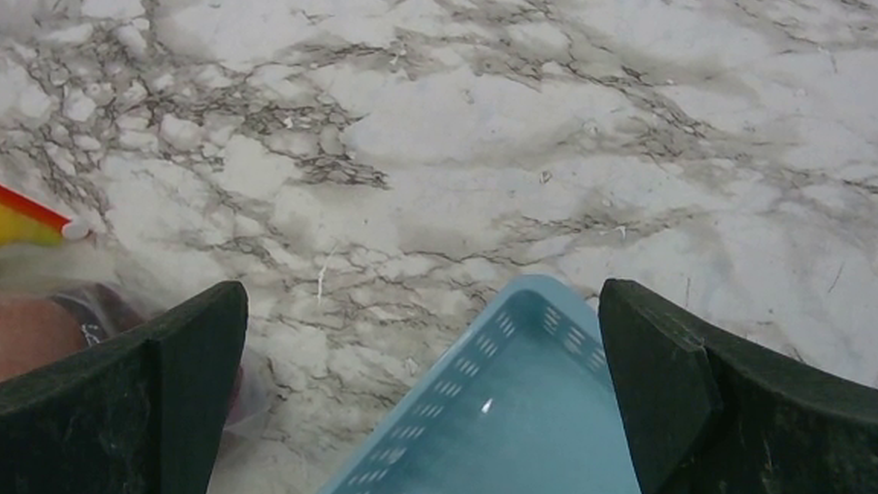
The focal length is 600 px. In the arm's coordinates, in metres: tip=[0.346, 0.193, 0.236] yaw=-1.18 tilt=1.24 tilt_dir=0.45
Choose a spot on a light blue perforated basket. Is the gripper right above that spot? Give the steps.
Light blue perforated basket: at (496, 474)
Where the gripper would land: (490, 375)
Gap right in the picture ≈ 0.001 m
Gap up in the picture ≈ -0.053 m
Picture right, in the arm's axes = (cos(yaw), sin(yaw)) = (cos(-1.18), sin(-1.18)) = (0.381, -0.925)
Picture up, in the arm's axes = (-sin(yaw), cos(yaw)) = (0.925, 0.381)
Move = gap right * picture right + gap up * picture up = 0.001 * (0.381, -0.925) + (-0.053) * (0.925, 0.381) = (-0.049, -0.021) m
Goal = tip + move = (0.346, 0.193) + (-0.049, -0.021) = (0.297, 0.172) m
Distance to move = sqrt((-0.049)^2 + (-0.021)^2) = 0.053 m
Lined up (within 0.02 m)? 0.053 >= 0.02, so no
